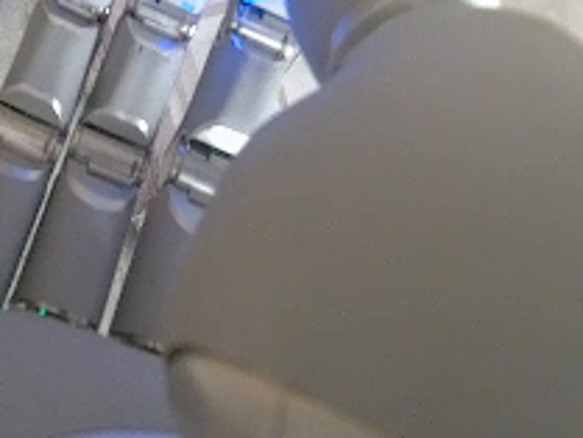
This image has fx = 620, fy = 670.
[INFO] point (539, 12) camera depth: 17.3 in
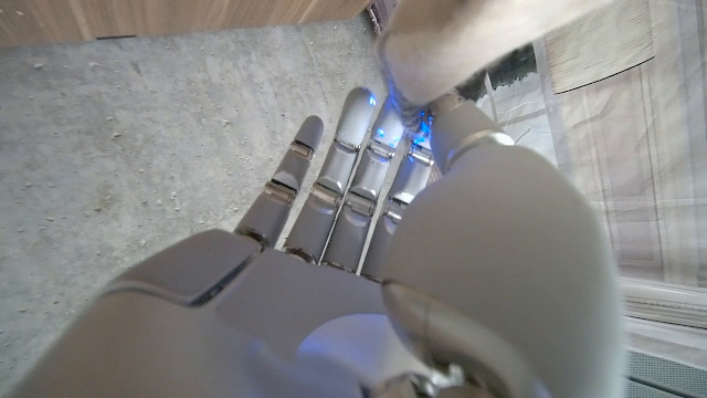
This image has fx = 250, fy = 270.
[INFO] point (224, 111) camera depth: 17.0 in
